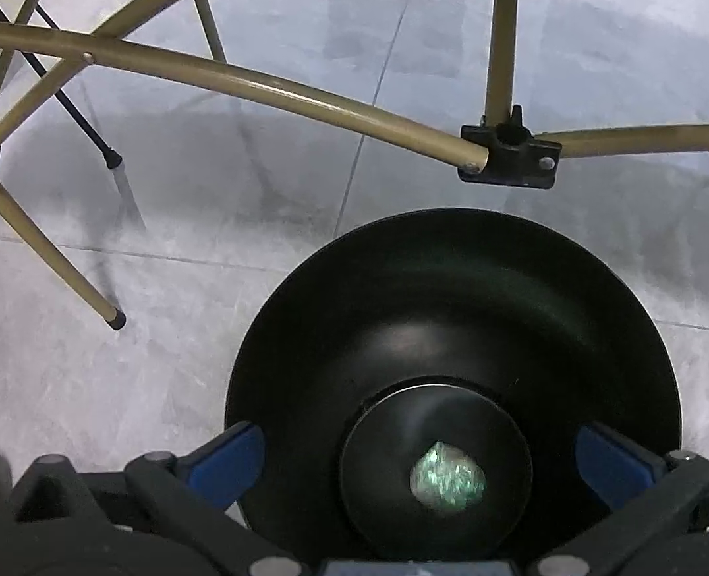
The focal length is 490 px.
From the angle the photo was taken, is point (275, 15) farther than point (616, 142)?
Yes

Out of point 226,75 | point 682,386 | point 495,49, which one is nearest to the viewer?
point 226,75

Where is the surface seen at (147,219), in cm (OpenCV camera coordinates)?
(-28.8, -9.5, 63.8)

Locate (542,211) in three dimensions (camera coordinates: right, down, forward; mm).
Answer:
(232, -97, 575)

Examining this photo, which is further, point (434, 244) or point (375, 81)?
point (375, 81)

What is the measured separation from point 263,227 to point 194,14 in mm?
632

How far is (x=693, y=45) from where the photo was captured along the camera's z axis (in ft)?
2.428

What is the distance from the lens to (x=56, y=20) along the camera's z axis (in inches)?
41.29

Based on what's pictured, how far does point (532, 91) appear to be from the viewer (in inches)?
26.81

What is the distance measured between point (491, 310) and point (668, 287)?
0.367 m

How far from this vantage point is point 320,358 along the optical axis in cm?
28.6

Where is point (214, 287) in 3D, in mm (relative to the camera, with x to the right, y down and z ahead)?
(-168, -2, 574)

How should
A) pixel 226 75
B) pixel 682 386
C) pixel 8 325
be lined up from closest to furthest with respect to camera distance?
pixel 226 75 < pixel 682 386 < pixel 8 325

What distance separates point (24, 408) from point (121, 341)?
179 mm

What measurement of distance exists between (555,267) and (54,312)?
2.054 ft

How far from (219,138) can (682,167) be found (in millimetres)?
688

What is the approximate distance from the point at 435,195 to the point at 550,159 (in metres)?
0.388

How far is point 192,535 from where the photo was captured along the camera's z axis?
0.224 feet

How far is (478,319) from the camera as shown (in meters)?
0.295

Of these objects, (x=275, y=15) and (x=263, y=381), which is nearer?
(x=263, y=381)

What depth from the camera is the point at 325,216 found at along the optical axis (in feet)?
1.978

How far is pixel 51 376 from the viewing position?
1.788 ft

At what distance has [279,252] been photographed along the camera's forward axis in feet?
1.924
